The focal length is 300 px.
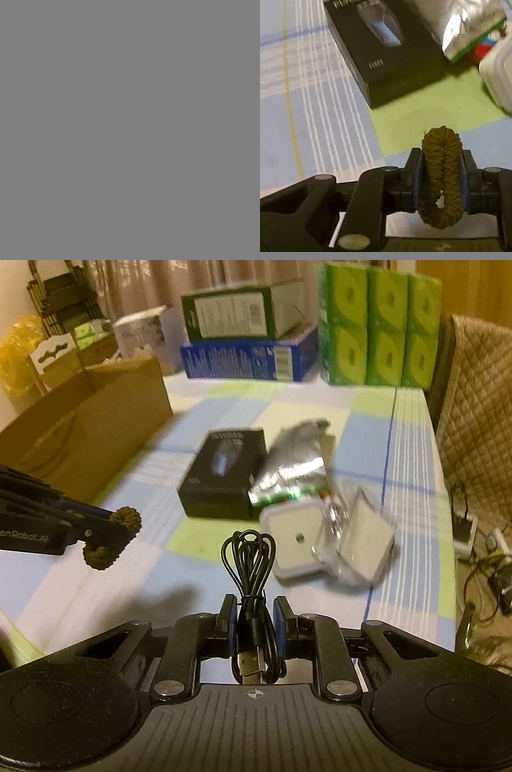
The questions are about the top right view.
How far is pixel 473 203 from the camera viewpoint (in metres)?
0.10

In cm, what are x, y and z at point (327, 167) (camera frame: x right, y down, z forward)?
(-5.2, 3.7, 26.5)

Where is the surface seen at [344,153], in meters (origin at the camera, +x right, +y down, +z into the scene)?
(-0.037, 0.025, 0.271)

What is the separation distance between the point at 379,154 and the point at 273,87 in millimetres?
134

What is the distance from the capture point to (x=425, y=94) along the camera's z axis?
0.30 meters

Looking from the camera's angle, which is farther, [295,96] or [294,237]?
[295,96]

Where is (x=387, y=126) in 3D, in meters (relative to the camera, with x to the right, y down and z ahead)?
(0.002, 0.000, 0.283)

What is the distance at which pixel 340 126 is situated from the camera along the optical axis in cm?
28.3

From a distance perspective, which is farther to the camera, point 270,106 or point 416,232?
point 270,106

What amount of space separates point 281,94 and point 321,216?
0.782 feet

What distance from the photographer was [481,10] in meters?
0.27

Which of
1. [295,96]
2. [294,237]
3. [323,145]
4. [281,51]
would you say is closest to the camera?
[294,237]

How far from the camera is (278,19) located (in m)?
0.35

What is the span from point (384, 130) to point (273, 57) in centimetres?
15.6

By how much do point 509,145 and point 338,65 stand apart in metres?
0.19

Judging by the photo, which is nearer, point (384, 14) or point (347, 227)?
point (347, 227)

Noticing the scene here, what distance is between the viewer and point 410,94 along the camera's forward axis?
0.976 ft

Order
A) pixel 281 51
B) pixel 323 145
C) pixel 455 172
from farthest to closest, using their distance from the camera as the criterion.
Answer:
pixel 281 51 > pixel 323 145 > pixel 455 172

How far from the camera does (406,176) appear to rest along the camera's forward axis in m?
0.12

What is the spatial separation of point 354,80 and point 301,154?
0.308ft

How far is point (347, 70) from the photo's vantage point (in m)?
0.31

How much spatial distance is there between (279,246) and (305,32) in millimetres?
314

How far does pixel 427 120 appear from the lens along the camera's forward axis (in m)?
0.28
